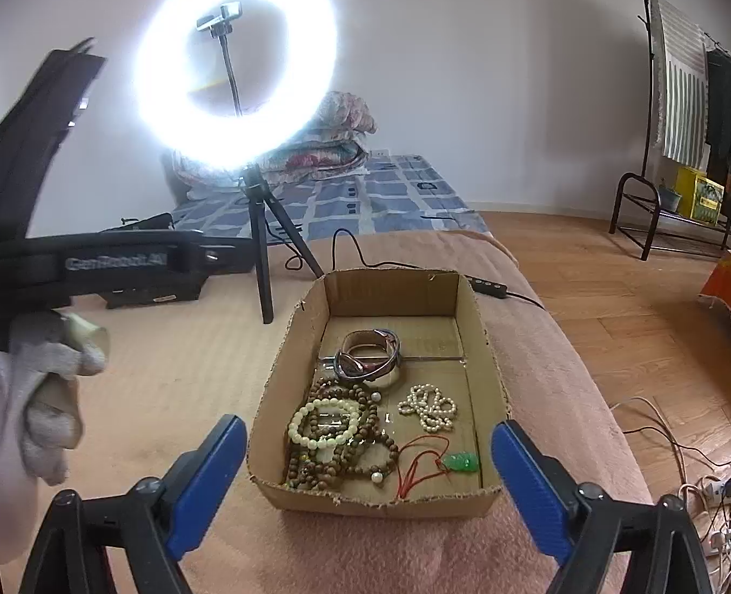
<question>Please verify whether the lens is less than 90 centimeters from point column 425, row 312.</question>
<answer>yes</answer>
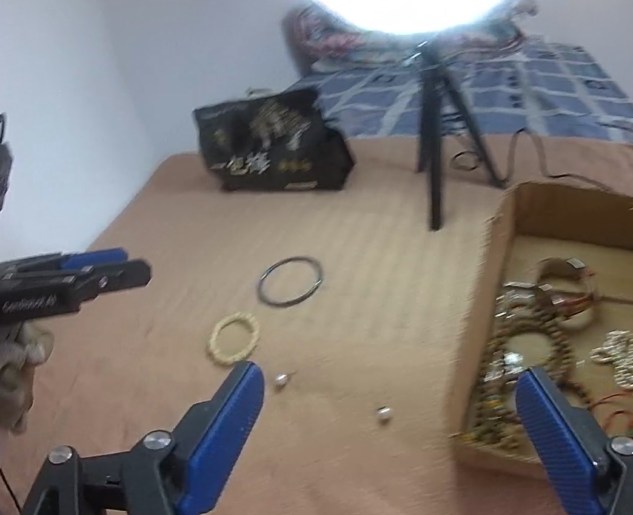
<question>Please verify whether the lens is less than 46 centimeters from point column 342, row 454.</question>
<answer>yes</answer>
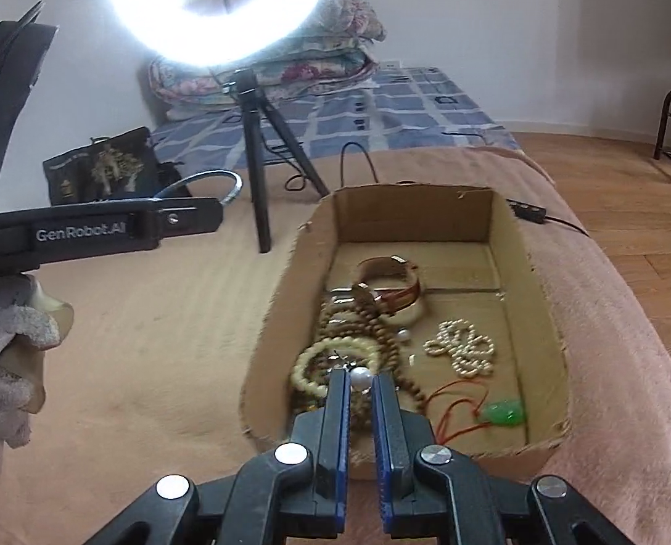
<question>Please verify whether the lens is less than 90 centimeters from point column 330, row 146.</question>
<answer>yes</answer>
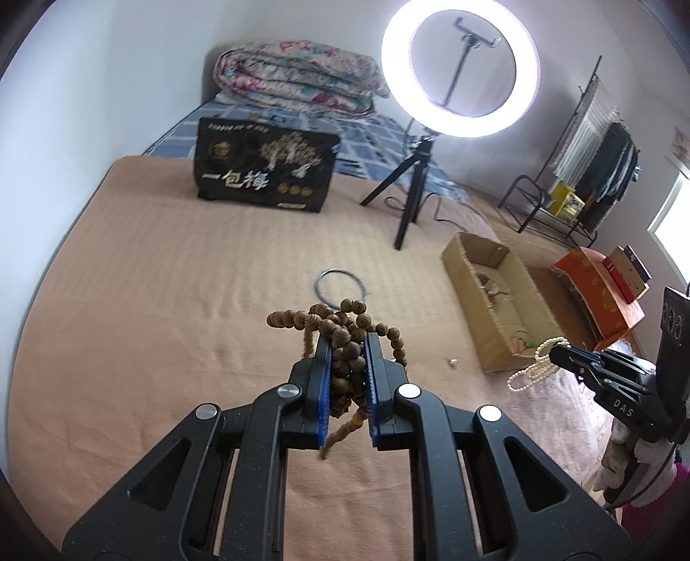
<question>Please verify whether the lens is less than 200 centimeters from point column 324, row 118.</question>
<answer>yes</answer>
